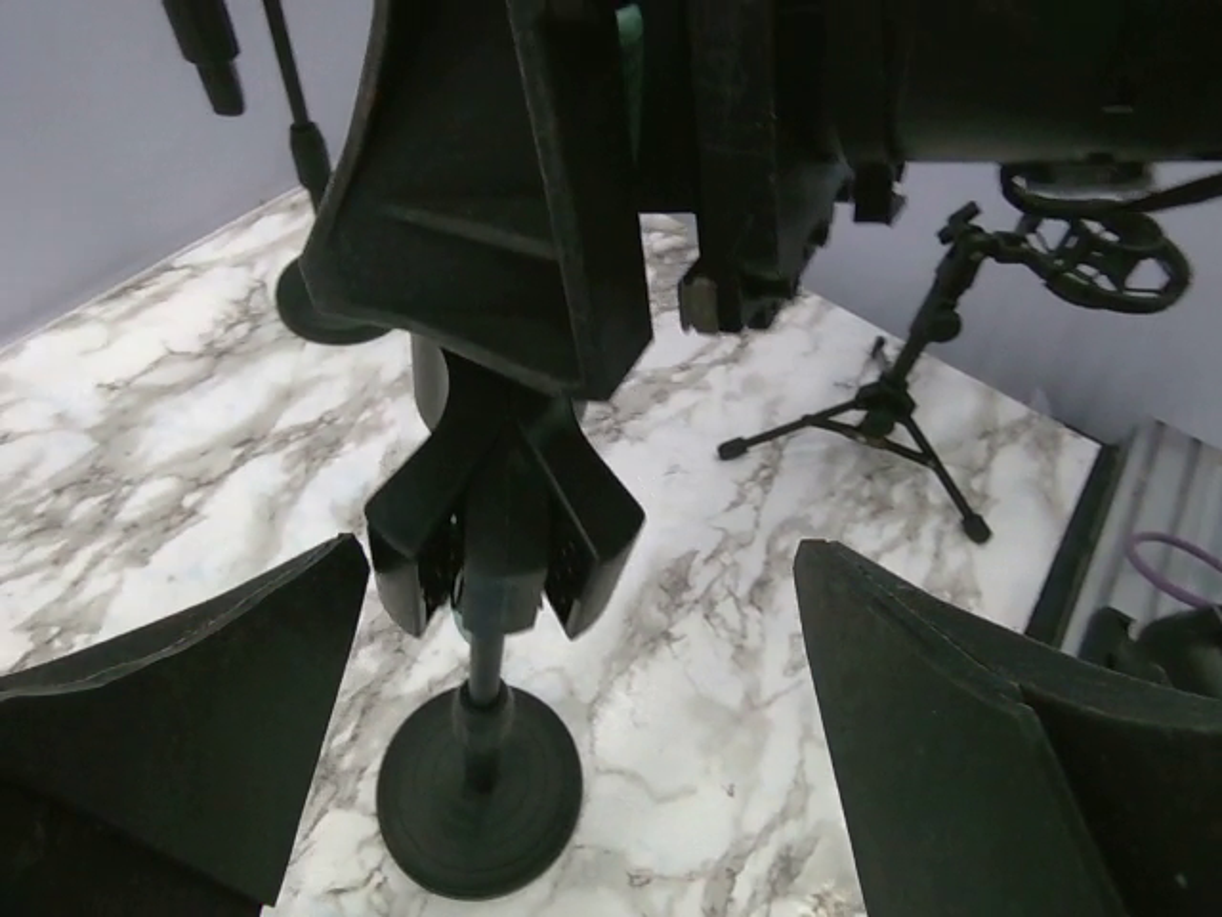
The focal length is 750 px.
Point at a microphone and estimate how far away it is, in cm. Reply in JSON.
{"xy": [201, 37], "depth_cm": 40.7}
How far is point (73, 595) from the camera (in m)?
0.448
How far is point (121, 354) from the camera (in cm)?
55.9
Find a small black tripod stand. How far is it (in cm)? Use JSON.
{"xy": [888, 405], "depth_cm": 52.2}
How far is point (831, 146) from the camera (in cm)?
10.4
